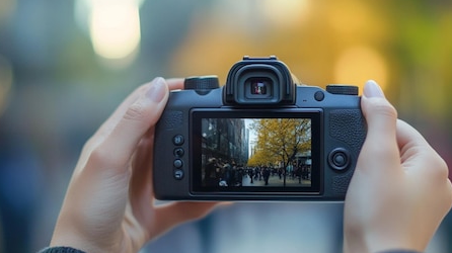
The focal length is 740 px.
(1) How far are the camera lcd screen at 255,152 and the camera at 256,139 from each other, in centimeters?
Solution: 0.8cm
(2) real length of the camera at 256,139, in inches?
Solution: 5.1in
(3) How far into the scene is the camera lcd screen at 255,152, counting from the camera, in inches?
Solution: 17.5in
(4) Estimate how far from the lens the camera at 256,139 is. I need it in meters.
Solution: 0.445m
